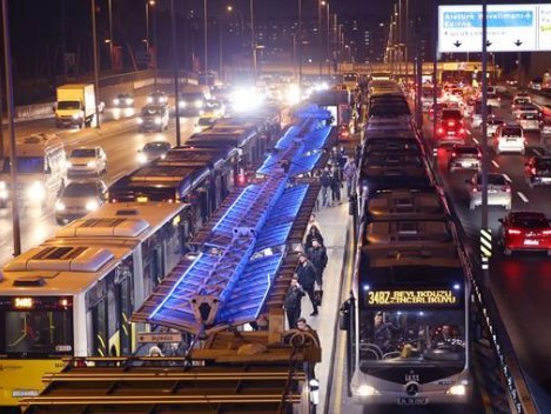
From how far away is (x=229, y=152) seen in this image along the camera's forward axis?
42.6 metres

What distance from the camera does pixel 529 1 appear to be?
68.8 m

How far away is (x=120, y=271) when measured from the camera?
21.4m

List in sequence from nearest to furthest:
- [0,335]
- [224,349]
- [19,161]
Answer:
[224,349], [0,335], [19,161]

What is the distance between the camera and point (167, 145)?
6476 centimetres

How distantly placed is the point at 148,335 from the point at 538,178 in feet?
120

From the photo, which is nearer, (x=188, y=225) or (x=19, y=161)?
(x=188, y=225)

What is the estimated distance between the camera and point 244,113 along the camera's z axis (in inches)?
2606

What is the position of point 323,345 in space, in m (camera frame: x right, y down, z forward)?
(0.96, 2.76, 24.53)

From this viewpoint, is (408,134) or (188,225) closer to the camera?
(188,225)

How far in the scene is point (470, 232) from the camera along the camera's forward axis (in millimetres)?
41942

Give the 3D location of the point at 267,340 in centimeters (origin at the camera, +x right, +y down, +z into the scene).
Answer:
(-10, 164, 1509)

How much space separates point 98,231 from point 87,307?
437 centimetres

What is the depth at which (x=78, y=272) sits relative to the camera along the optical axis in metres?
19.9

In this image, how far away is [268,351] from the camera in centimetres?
1376

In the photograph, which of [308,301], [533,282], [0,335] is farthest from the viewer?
[533,282]

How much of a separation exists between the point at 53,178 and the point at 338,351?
27.1 m

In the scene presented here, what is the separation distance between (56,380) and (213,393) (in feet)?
5.47

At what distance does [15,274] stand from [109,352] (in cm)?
201

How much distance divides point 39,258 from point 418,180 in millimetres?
18311

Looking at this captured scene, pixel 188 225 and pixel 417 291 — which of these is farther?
pixel 188 225

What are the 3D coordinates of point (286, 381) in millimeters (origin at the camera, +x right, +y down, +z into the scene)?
(104, 1715, 12057)

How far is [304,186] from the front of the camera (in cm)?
3924
